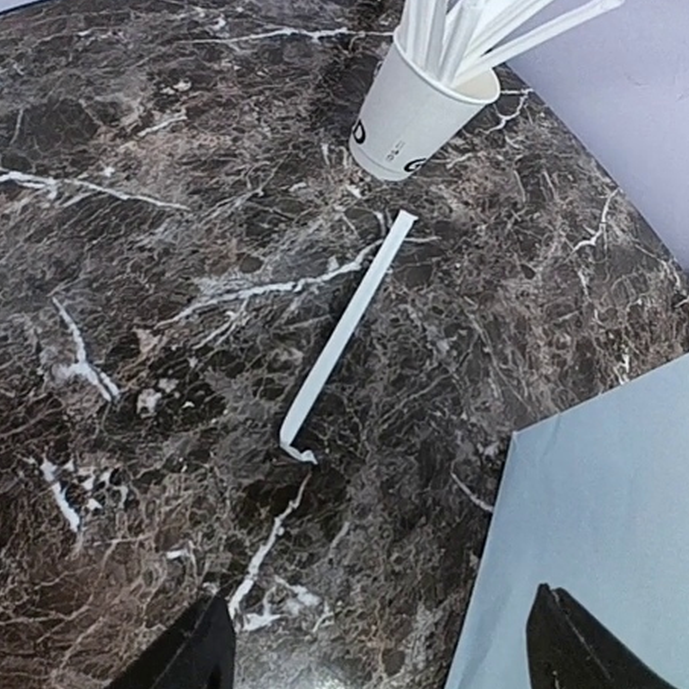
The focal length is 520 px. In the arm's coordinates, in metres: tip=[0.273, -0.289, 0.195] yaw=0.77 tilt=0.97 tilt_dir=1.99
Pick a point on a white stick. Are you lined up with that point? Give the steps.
White stick: pixel (377, 268)
Where the gripper would land if lowered straight down: (220, 598)
Offset right in the picture ≈ 0.086 m
Offset up in the picture ≈ 0.217 m
Picture right, in the arm's axes = (cos(yaw), sin(yaw)) = (cos(0.77), sin(0.77)) = (0.718, 0.696)
Picture up, in the arm's axes = (-sin(yaw), cos(yaw)) = (-0.696, 0.718)
Move = offset right × picture right + offset up × picture up = 0.086 × (0.718, 0.696) + 0.217 × (-0.696, 0.718) = (-0.089, 0.216) m
Goal = tip + move = (0.273, -0.289) + (-0.089, 0.216) = (0.184, -0.073) m
Length of the move = √((-0.089)² + 0.216²) = 0.234 m
Lined up (within 0.02 m)? 0.234 ≥ 0.02, so no
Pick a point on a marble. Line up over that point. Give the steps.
Marble: pixel (142, 222)
Where the gripper would land if lowered straight down: (220, 598)
Offset right in the picture ≈ -0.075 m
Offset up in the picture ≈ 0.213 m
Picture right, in the arm's axes = (cos(yaw), sin(yaw)) = (cos(0.77), sin(0.77)) = (0.718, 0.696)
Picture up, in the arm's axes = (-sin(yaw), cos(yaw)) = (-0.696, 0.718)
Move = offset right × picture right + offset up × picture up = -0.075 × (0.718, 0.696) + 0.213 × (-0.696, 0.718) = (-0.202, 0.101) m
Goal = tip + move = (0.273, -0.289) + (-0.202, 0.101) = (0.071, -0.188) m
Length of the move = √((-0.202)² + 0.101²) = 0.226 m
Lined up before moving (within 0.02 m)? 0.226 ≥ 0.02, so no
